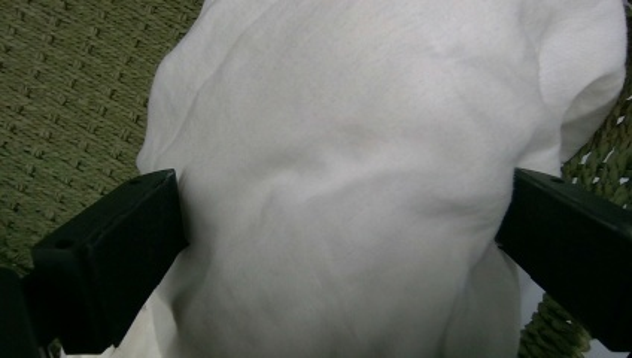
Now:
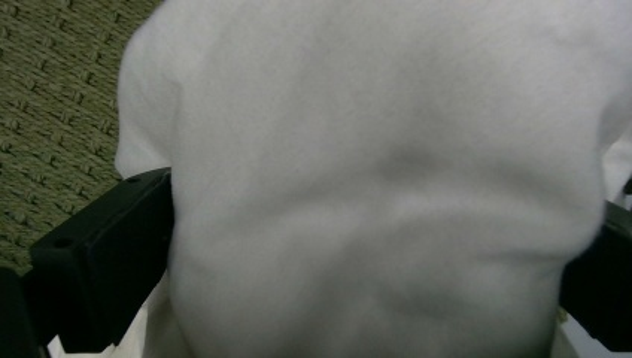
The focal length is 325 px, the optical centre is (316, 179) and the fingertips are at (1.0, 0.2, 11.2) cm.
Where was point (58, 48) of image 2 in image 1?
[87, 69]
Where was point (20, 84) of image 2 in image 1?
[53, 100]
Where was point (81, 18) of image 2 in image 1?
[106, 44]
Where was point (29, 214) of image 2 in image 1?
[57, 211]
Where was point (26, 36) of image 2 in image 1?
[59, 60]
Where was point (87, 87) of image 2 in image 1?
[110, 101]
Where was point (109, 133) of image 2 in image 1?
[128, 140]
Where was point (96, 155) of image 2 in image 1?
[116, 160]
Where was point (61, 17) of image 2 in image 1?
[90, 43]
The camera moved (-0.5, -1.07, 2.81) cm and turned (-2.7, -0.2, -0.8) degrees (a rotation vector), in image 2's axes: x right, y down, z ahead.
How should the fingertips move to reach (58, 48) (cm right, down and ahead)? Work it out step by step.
Match in image 1: (87, 69)
Lens distortion: small
Without the rotation = (87, 69) rotated by (2.7, 0.2, 0.8) degrees = (86, 49)
Shift in x = 86 - 58 = 28 px
Pixels from centre = 86 - 316 = -230 px
Depth = (focal length * move right - pixels from centre * move ahead) / shift = (325 * (-0.5) - (-230) * 2.81) / 28 = (-162.5 - (-646.3)) / 28 = 483.8 / 28 = 17.3 cm
Right of the camera ≈ -13.9 cm
Down from the camera ≈ -7.0 cm
Offset = (right, down, depth) - fingertips = (-13.9, -7.0, 17.3) - (1.0, 0.2, 11.2) = (-14.9, -7.2, 6.1) cm
Between the fingers? no
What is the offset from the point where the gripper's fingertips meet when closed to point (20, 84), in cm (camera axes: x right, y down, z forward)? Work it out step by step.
Match in image 1: (53, 100)
Lens distortion: small
Without the rotation = (53, 100) rotated by (2.7, 0.2, 0.8) degrees = (53, 80)
Shift in x = 53 - 20 = 33 px
Pixels from centre = 53 - 316 = -263 px
Depth = (focal length * move right - pixels from centre * move ahead) / shift = (325 * (-0.5) - (-263) * 2.81) / 33 = (-162.5 - (-739.03)) / 33 = 576.53 / 33 = 17.5 cm
Right of the camera ≈ -16.1 cm
Down from the camera ≈ -5.2 cm
Offset = (right, down, depth) - fingertips = (-16.1, -5.2, 17.5) - (1.0, 0.2, 11.2) = (-17.1, -5.4, 6.3) cm
Between the fingers? no
